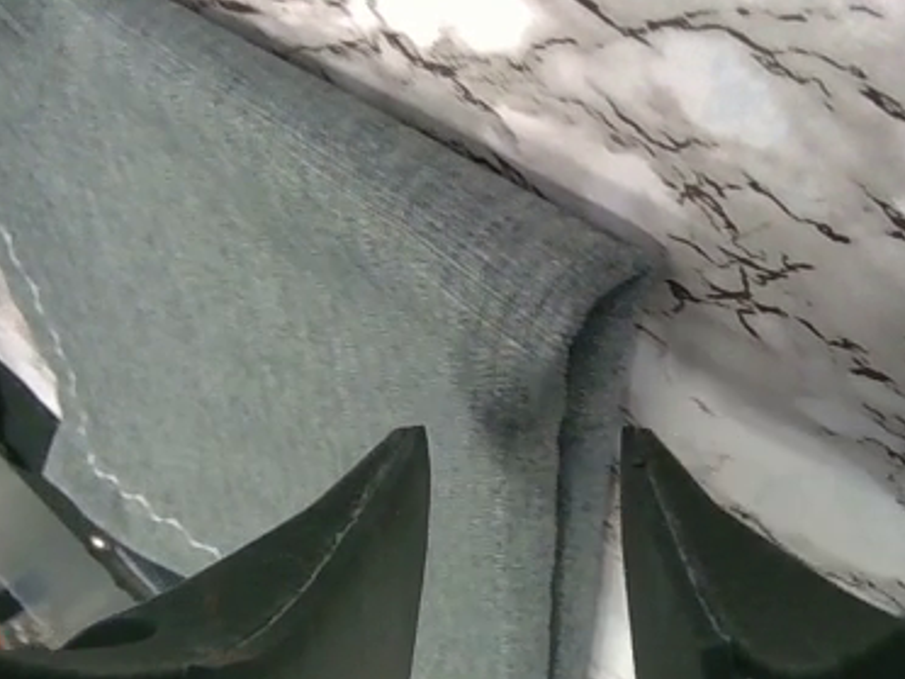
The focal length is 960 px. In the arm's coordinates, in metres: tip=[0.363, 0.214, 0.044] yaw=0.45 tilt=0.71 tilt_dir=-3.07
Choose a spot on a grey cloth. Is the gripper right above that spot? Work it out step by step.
Grey cloth: pixel (259, 276)
Going straight down, the gripper lands at: (547, 428)
Offset right in the picture ≈ -0.101 m
Offset up in the picture ≈ -0.019 m (as if seen from straight overhead; perspective puts the point's pixel above the landing spot)
Picture right, in the arm's axes = (cos(yaw), sin(yaw)) = (cos(0.45), sin(0.45)) = (0.900, 0.435)
Picture up, in the arm's axes = (-sin(yaw), cos(yaw)) = (-0.435, 0.900)
Move = offset right × picture right + offset up × picture up = -0.101 × (0.900, 0.435) + (-0.019) × (-0.435, 0.900) = (-0.083, -0.061) m
Target = tip + move = (0.363, 0.214) + (-0.083, -0.061) = (0.280, 0.153) m
Distance to move = √((-0.083)² + (-0.061)²) = 0.103 m
Lined up (within 0.02 m)? 0.103 ≥ 0.02, so no
